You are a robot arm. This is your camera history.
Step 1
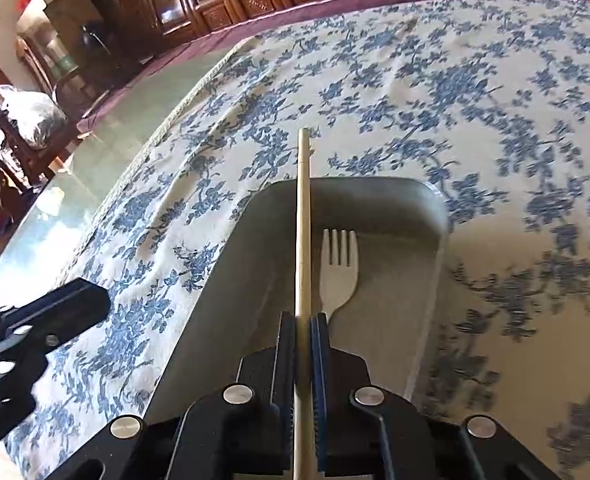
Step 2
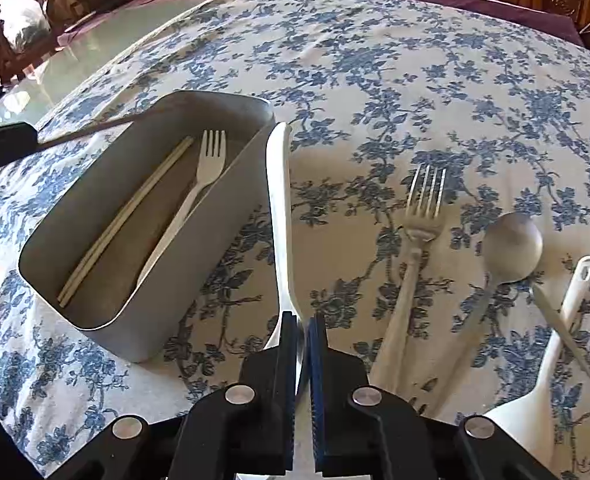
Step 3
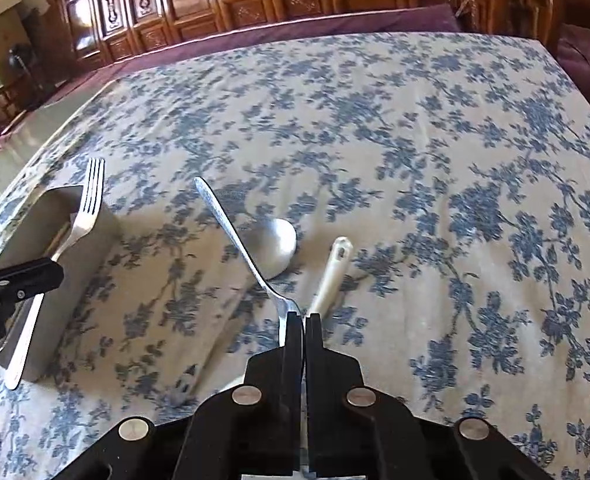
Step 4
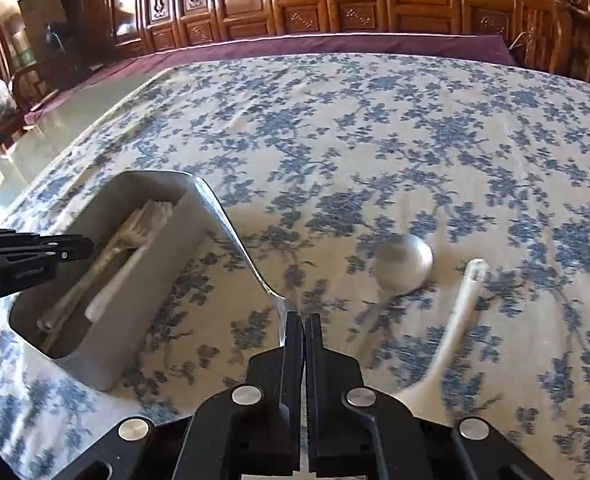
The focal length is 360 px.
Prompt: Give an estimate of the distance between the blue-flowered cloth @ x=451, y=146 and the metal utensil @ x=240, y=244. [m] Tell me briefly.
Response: approx 0.262 meters

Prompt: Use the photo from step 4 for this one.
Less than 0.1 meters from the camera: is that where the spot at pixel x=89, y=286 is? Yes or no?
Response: no

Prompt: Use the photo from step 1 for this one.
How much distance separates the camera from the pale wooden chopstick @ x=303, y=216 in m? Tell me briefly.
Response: Somewhere near 0.150 meters.

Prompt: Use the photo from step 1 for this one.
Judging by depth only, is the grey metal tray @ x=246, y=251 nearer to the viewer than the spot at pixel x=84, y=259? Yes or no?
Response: yes

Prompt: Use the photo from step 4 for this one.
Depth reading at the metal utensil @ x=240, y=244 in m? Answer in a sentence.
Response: It's 0.323 meters away.

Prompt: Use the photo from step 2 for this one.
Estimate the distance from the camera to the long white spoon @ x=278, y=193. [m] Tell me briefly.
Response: Maybe 0.153 meters.

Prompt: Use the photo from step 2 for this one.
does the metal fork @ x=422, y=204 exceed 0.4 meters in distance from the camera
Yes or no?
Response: no

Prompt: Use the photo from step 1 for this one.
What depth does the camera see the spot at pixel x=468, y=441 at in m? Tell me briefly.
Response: About 0.062 meters from the camera.

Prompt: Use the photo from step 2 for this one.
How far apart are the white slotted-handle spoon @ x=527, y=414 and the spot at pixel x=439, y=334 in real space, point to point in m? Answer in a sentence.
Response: They're about 0.073 meters apart.

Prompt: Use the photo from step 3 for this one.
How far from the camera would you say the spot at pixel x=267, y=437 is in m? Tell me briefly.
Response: About 0.071 meters.

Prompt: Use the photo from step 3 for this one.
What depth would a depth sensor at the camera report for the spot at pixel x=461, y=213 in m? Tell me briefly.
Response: Estimated at 0.272 meters.

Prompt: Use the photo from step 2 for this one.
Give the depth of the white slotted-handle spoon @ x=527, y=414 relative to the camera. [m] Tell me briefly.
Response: Around 0.139 meters.

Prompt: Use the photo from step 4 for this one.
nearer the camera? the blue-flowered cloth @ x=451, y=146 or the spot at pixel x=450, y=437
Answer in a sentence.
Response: That would be the spot at pixel x=450, y=437.

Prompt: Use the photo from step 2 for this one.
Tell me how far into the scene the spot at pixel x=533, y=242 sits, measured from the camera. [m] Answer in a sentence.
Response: It's roughly 0.203 meters from the lens.

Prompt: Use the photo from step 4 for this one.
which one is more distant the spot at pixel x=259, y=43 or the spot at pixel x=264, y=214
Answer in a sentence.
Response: The farther one is the spot at pixel x=259, y=43.

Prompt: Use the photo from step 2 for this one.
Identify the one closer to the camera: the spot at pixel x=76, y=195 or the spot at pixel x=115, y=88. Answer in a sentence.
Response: The spot at pixel x=76, y=195 is the nearer one.

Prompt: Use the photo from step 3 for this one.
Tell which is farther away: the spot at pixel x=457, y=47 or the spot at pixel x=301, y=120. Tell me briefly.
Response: The spot at pixel x=457, y=47, by depth.

